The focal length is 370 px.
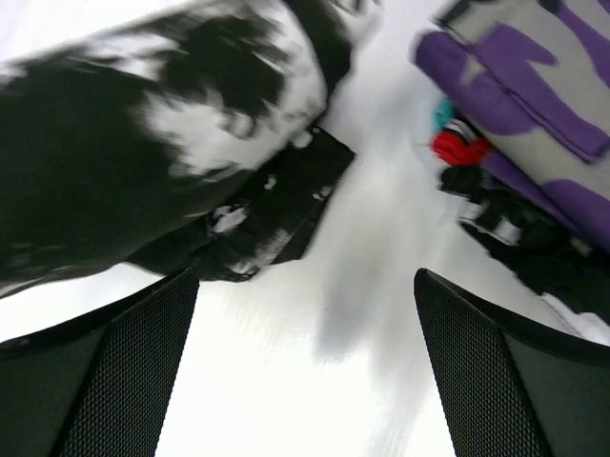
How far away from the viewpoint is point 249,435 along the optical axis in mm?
310

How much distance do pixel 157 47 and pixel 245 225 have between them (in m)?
0.157

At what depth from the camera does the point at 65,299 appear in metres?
0.383

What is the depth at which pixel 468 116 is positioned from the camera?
180 mm

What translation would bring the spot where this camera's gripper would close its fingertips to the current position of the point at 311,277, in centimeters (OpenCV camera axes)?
(0.3, 2.4, 18.0)

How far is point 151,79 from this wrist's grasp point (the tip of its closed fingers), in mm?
104

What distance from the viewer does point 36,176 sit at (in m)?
0.144

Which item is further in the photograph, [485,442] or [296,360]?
[296,360]

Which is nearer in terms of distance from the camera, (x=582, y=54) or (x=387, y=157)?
(x=582, y=54)

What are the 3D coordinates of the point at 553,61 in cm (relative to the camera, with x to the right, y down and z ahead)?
(10.7, -7.5, 16.2)

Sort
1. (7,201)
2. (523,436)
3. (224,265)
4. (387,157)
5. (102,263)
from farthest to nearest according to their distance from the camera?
(387,157)
(224,265)
(102,263)
(7,201)
(523,436)

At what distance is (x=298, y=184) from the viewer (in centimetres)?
29.9

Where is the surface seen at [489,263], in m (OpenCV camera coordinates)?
(0.145, 0.026, 0.299)

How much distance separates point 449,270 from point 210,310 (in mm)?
214

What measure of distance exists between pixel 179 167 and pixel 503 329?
14.9 centimetres

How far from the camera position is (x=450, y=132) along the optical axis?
8.42 inches

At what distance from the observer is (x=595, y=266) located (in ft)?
0.543

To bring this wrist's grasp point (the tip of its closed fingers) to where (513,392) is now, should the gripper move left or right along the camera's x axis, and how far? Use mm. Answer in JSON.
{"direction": "right", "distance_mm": 45}

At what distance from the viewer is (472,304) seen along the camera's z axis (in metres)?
0.104

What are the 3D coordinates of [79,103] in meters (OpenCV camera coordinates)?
(-0.092, -0.051, 0.147)

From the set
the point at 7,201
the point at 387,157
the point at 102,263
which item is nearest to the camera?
the point at 7,201

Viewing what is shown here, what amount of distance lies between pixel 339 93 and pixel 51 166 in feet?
0.918

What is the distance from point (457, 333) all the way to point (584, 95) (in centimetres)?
12.6

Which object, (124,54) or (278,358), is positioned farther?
(278,358)

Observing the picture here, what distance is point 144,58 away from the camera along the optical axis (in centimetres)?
15.5

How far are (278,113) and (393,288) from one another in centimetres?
18.3

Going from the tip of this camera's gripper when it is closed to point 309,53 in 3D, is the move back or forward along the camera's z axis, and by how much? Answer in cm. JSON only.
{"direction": "forward", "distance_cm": 3.4}
